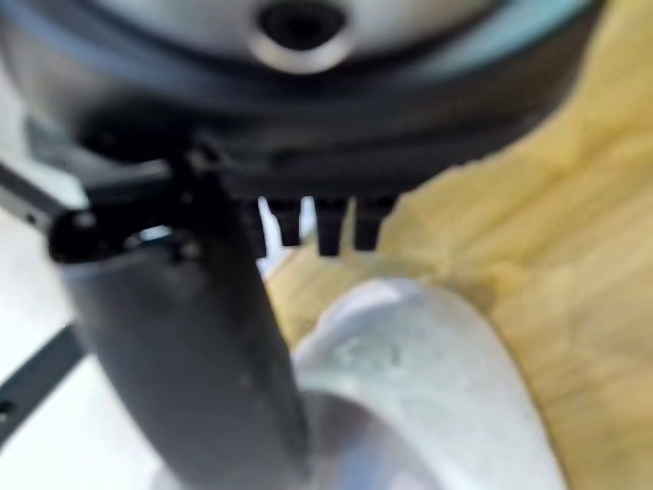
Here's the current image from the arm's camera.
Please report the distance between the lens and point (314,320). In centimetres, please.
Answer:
Approximately 23.7 centimetres.
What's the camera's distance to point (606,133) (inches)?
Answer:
Approximately 5.3 inches.
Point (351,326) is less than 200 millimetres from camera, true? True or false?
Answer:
True.
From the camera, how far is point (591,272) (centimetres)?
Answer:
Approximately 13.1 centimetres.
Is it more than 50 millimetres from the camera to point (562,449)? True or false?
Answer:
True.
